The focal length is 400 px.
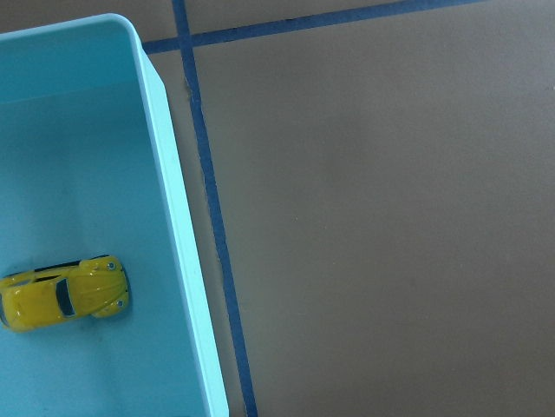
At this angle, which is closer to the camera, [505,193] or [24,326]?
[24,326]

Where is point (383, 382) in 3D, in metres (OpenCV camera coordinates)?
(0.096, 0.160, 0.366)

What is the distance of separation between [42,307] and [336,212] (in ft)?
0.81

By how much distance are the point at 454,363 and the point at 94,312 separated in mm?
318

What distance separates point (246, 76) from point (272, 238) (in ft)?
0.46

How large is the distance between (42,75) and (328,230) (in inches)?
9.92

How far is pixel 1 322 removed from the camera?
33.5 centimetres

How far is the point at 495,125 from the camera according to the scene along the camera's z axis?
0.35 m

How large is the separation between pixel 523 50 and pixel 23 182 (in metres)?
0.44

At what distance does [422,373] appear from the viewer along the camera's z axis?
36.7 centimetres

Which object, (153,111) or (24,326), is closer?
(153,111)

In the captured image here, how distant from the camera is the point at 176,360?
347mm

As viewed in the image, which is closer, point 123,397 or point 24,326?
point 24,326

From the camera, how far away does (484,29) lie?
0.35 metres

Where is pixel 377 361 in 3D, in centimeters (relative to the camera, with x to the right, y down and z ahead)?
(9.0, 14.0, 36.4)

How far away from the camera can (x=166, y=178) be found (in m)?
0.25

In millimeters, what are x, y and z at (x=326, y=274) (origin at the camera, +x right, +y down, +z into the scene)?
(43, 60, 357)

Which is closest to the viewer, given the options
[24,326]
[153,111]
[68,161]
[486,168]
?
[153,111]

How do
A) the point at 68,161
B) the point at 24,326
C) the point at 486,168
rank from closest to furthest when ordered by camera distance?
the point at 24,326 → the point at 68,161 → the point at 486,168

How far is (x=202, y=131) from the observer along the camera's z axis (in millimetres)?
343

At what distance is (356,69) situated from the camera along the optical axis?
1.131ft

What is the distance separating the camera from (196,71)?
33.9cm

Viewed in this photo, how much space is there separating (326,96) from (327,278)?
0.16 m
